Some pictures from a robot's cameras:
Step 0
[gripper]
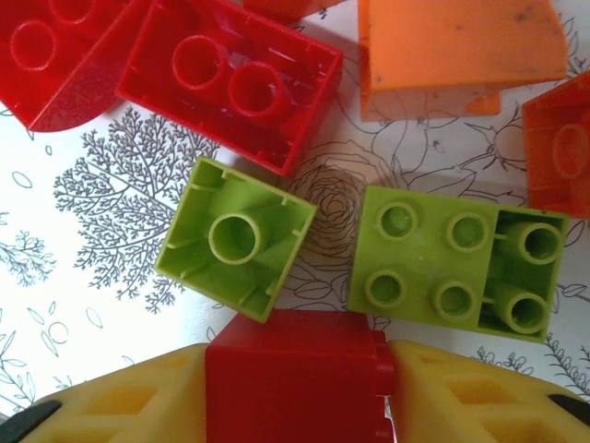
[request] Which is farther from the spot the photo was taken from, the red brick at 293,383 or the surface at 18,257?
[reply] surface at 18,257
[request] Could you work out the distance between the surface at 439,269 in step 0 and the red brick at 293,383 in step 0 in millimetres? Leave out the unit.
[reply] 42
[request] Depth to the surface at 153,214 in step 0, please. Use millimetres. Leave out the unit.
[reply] 113
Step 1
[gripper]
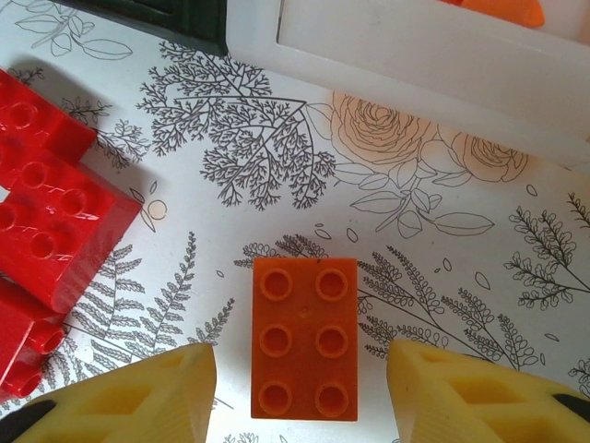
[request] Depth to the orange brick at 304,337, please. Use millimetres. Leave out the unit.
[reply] 103
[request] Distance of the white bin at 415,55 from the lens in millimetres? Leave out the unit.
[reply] 94
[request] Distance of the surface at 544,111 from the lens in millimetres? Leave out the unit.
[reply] 93
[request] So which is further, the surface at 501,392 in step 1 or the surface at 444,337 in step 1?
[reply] surface at 444,337 in step 1
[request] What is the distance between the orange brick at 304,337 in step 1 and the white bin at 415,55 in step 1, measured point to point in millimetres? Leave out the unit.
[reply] 82
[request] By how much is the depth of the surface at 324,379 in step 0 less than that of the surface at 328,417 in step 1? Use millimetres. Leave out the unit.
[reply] 22
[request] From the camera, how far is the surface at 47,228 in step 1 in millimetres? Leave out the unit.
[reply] 114
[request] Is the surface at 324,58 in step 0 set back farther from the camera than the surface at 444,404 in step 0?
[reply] Yep.
